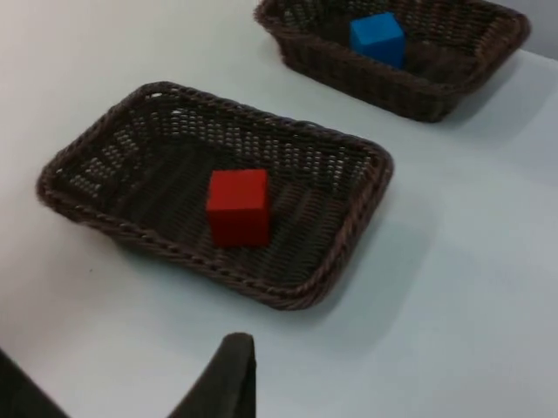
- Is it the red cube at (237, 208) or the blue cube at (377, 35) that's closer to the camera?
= red cube
